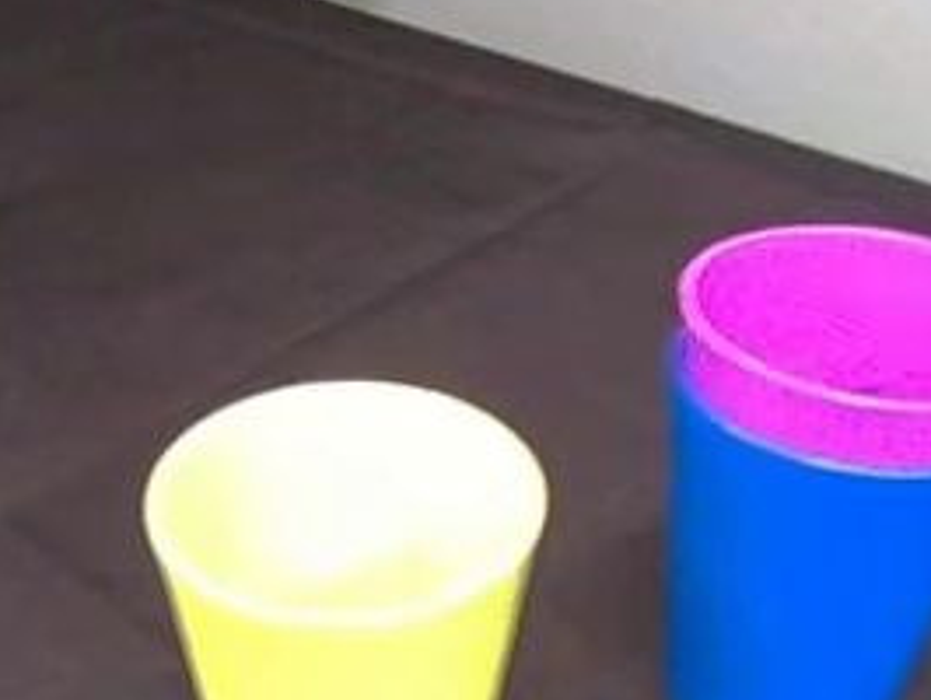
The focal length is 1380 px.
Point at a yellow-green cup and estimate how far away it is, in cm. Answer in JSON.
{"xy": [344, 638], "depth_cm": 20.1}
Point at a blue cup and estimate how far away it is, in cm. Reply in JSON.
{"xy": [820, 600], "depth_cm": 24.2}
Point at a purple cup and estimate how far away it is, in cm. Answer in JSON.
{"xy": [880, 337], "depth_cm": 26.9}
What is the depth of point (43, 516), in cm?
35.6
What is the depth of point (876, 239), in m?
0.260
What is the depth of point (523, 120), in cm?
54.3
